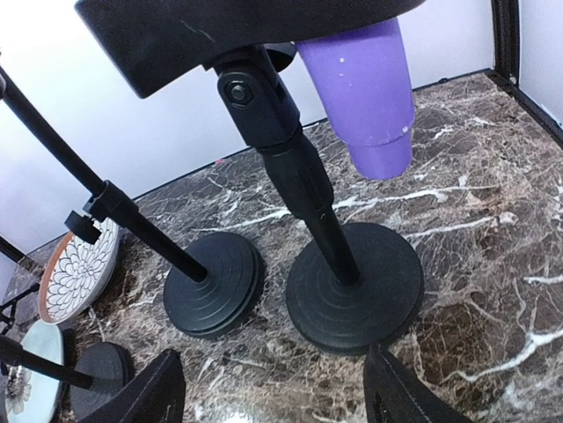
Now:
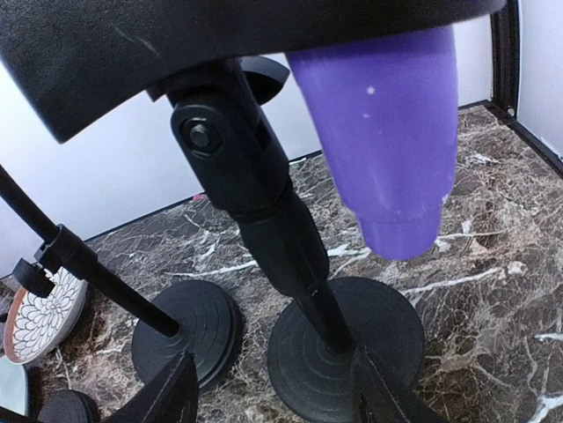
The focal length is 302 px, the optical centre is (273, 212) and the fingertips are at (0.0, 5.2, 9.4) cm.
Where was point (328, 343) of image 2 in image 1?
[338, 274]
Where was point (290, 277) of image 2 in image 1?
[303, 200]
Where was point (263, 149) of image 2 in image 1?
[280, 101]
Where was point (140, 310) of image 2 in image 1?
[174, 256]
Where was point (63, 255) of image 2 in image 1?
[110, 206]
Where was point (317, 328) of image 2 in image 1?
[327, 257]
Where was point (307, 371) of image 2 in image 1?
[321, 302]
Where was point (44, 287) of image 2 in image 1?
[91, 234]
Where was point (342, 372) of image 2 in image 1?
[351, 302]
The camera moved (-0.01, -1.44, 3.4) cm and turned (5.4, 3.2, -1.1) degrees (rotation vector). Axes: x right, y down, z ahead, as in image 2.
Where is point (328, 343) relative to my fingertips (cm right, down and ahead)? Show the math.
Match in image 1: (338, 274)
Lens distortion: too large to triangulate
Depth by eye: about 16.1 cm
Right of the camera: about 3.2 cm
Down from the camera: about 7.5 cm
From the fingertips = (right, down, depth) - fingertips = (3.2, 7.5, 16.1) - (0.0, 5.2, 9.4) = (3.2, 2.3, 6.7) cm
Between the fingers? no
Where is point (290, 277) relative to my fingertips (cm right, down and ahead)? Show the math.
Match in image 1: (303, 200)
Lens distortion: small
With the camera's turn undone = (303, 200) rotated by (-5.4, -3.2, 1.1) degrees = (286, 229)
Parallax in y = 229 - 277 = -48 px
Pixels from centre = 229 - 212 = 17 px
Depth = (focal length * move down - pixels from centre * move ahead) / parallax = (302 * (-1.44) - 17 * 3.4) / (-48) = (-434.88 - 57.8) / (-48) = -492.68 / (-48) = 10.3 cm
Right of the camera = (x - centre x) * depth / focal length = (290 - 273) * 10.3 / 302 = 0.6 cm
Down from the camera = (y - centre y) * depth / focal length = (277 - 212) * 10.3 / 302 = 2.2 cm
From the fingertips = (right, down, depth) - fingertips = (0.6, 2.2, 10.3) - (0.0, 5.2, 9.4) = (0.6, -3.0, 0.9) cm
Between the fingers? no
